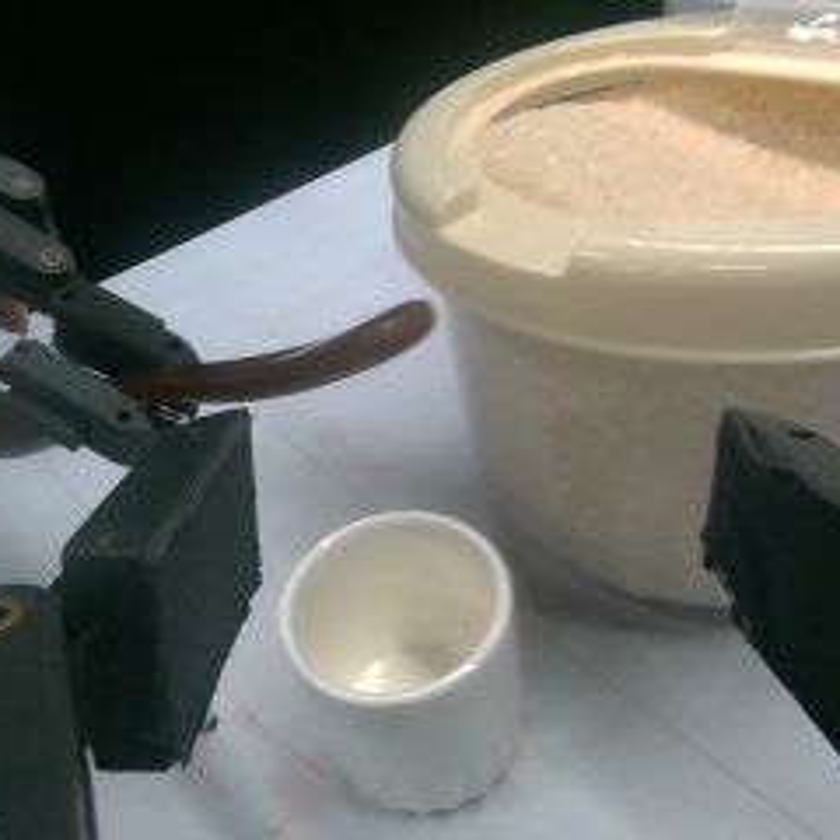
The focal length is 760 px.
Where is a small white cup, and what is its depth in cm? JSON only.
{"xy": [397, 596], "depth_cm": 24.4}
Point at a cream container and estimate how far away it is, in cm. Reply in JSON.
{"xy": [666, 295], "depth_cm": 16.2}
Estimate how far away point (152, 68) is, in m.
0.936
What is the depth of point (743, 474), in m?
0.091
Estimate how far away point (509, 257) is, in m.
0.180
